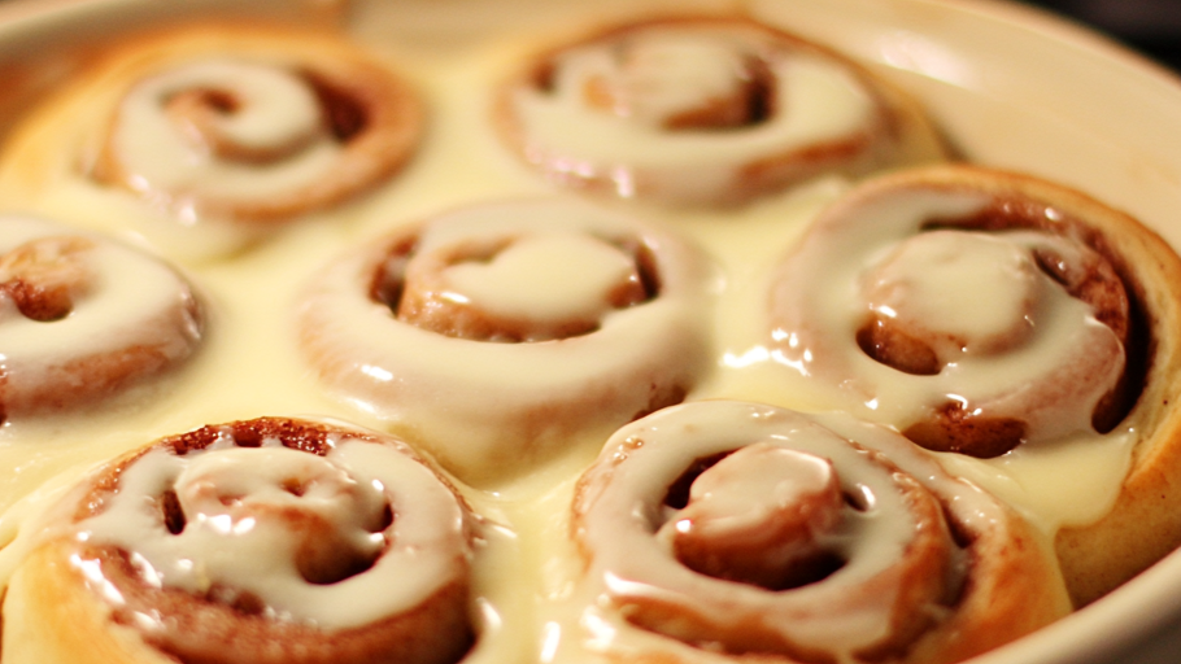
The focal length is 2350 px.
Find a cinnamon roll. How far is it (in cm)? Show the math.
Location: (256, 598)
Endpoints: (5, 598), (475, 602)
Span in pixels = √((475 − 5)² + (602 − 598)²) = 470 px
True span ≈ 7.8 cm
Distance from the camera = focal length × true span ÷ span in pixels = 2350 × 7.8 ÷ 470 = 39.0 cm
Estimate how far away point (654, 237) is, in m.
0.473
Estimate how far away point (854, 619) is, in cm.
38.1
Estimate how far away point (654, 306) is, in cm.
45.2
